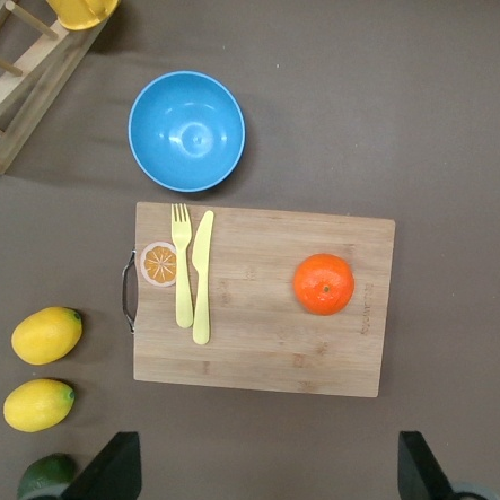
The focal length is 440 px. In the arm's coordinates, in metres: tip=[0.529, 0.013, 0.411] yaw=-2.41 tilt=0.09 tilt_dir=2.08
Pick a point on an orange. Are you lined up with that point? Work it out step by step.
Orange: at (323, 282)
Going straight down, the gripper lands at: (295, 274)
Offset right in the image ≈ 0.033 m
Offset up in the image ≈ -0.007 m
Image right, in the arm's axes = (cos(yaw), sin(yaw)) = (cos(-2.41), sin(-2.41)) = (-0.744, -0.668)
Image up, in the arm's axes = (-sin(yaw), cos(yaw)) = (0.668, -0.744)
Move = offset right × image right + offset up × image up = 0.033 × (-0.744, -0.668) + (-0.007) × (0.668, -0.744) = (-0.029, -0.017) m
Goal = tip + move = (0.529, 0.013) + (-0.029, -0.017) = (0.500, -0.004) m
Length of the move = √((-0.029)² + (-0.017)²) = 0.034 m
Lined up (within 0.02 m)? 0.034 ≥ 0.02, so no
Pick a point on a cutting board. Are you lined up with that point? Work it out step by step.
Cutting board: at (268, 344)
Going straight down, the gripper lands at: (295, 274)
Offset right in the image ≈ -0.039 m
Offset up in the image ≈ -0.101 m
Image right, in the arm's axes = (cos(yaw), sin(yaw)) = (cos(-2.41), sin(-2.41)) = (-0.744, -0.668)
Image up, in the arm's axes = (-sin(yaw), cos(yaw)) = (0.668, -0.744)
Move = offset right × image right + offset up × image up = -0.039 × (-0.744, -0.668) + (-0.101) × (0.668, -0.744) = (-0.038, 0.101) m
Goal = tip + move = (0.529, 0.013) + (-0.038, 0.101) = (0.491, 0.114) m
Length of the move = √((-0.038)² + 0.101²) = 0.108 m
Lined up (within 0.02 m)? 0.108 ≥ 0.02, so no
